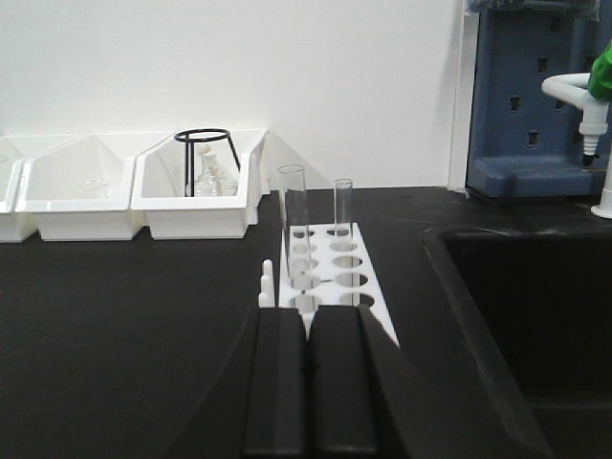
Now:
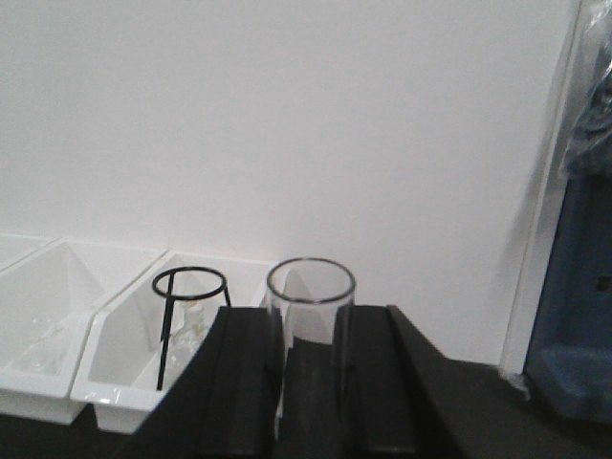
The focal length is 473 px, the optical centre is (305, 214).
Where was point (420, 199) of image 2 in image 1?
[371, 58]
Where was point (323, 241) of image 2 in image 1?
[300, 105]
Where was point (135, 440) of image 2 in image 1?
on the gripper
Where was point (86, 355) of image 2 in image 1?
[136, 182]
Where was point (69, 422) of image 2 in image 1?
[130, 237]
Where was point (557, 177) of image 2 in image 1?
[469, 20]
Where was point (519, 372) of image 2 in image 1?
[463, 185]
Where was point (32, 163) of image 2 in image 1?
[57, 71]
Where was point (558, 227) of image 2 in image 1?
[476, 63]
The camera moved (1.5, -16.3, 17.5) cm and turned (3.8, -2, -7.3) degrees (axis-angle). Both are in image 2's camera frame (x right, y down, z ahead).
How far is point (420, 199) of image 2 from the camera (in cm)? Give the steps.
Match in image 1: (371, 58)
Lens distortion: small
Corrected for the turn = (371, 58) rotated by (-3.8, 2, 7.3) degrees = (404, 102)
Shift in y = 102 - 199 = -97 px
Pixels from centre = 102 - 214 = -112 px
Depth = (focal length * move down - pixels from centre * move ahead) / shift = (473 * (-16.3) - (-112) * 17.5) / (-97) = (-7709.9 - (-1960)) / (-97) = -5749.9 / (-97) = 59.3 cm
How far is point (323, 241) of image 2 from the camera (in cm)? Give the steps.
Match in image 1: (300, 105)
Lens distortion: small
Corrected for the turn = (300, 105) rotated by (-3.8, 2, 7.3) degrees = (328, 139)
Shift in y = 139 - 241 = -102 px
Pixels from centre = 139 - 214 = -75 px
Depth = (focal length * move down - pixels from centre * move ahead) / shift = (473 * (-16.3) - (-75) * 17.5) / (-102) = (-7709.9 - (-1312.5)) / (-102) = -6397.4 / (-102) = 62.7 cm
